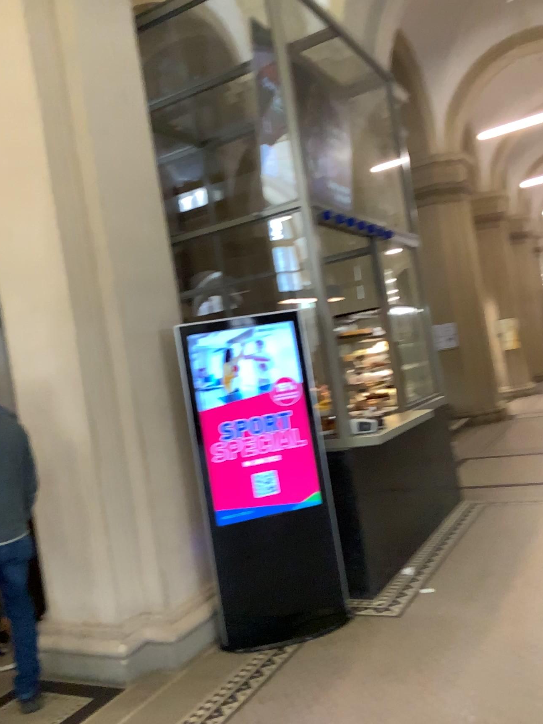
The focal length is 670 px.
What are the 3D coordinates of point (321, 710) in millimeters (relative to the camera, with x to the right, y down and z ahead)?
(214, 1499, 2863)

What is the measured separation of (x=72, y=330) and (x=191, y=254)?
1496 mm

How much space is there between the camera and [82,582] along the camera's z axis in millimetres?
3682

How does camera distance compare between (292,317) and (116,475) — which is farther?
(292,317)

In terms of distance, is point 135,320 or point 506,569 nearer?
point 135,320

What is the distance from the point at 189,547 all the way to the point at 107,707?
2.97ft

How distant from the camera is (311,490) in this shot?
394cm

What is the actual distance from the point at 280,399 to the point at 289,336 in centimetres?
38

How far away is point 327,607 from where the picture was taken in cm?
391

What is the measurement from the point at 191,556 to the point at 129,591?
1.28ft

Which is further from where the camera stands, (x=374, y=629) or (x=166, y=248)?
(x=166, y=248)

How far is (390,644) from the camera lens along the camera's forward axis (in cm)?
336

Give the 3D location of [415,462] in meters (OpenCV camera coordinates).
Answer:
(1.05, 0.73, 4.82)

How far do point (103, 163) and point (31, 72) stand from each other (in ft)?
1.94

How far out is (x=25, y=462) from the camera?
11.4 feet

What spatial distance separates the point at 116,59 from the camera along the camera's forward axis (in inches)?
155

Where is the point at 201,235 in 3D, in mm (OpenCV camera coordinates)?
(-489, -884, 4675)

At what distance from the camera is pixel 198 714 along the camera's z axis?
3019 millimetres

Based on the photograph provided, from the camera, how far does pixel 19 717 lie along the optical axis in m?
3.25

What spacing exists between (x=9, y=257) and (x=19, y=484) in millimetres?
1307

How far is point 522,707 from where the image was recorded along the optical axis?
2625 mm
